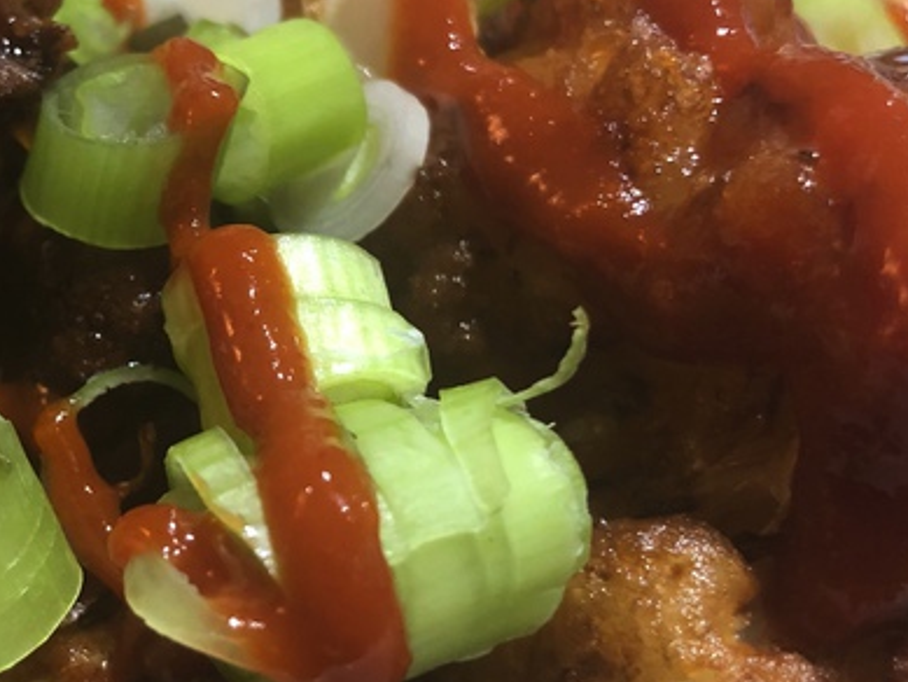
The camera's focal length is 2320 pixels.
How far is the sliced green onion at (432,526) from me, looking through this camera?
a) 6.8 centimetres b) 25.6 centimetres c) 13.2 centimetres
c
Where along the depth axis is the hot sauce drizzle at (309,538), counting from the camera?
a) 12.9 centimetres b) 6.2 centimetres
a
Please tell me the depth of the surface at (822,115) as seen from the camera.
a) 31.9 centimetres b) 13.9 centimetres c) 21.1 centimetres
b
